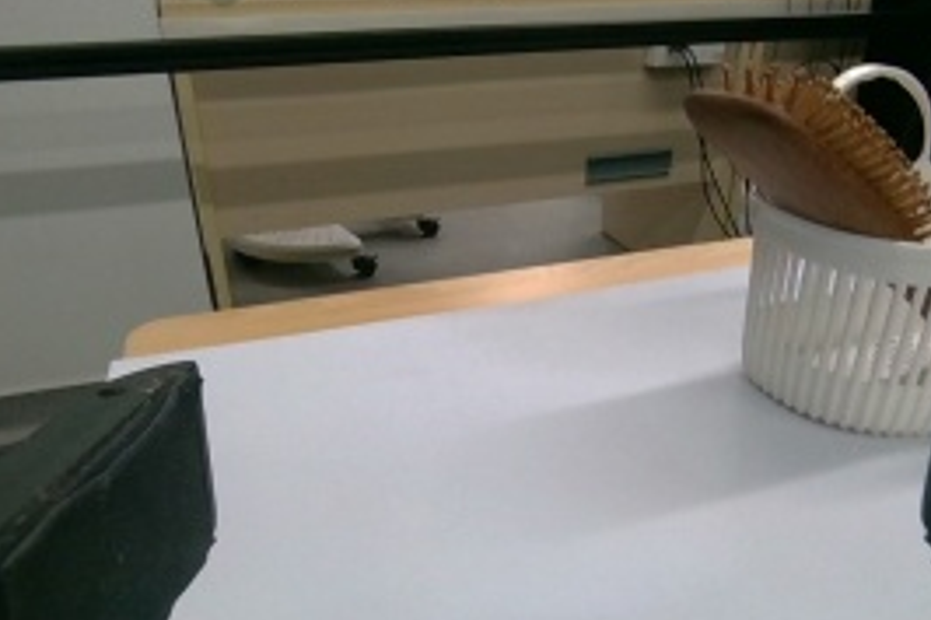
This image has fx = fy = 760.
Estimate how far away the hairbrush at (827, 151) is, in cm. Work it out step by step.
Actual size: about 5.0 cm
Opposite edges: (777, 205), (863, 113)
Size in pixels = sqrt((863 - 777)^2 + (205 - 113)^2) = 126 px
Distance from the camera = focal length * actual size / size in pixels = 760 * 5.0 / 126 = 30.2 cm
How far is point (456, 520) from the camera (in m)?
0.32
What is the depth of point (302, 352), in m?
0.44
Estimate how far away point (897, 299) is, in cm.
33.0
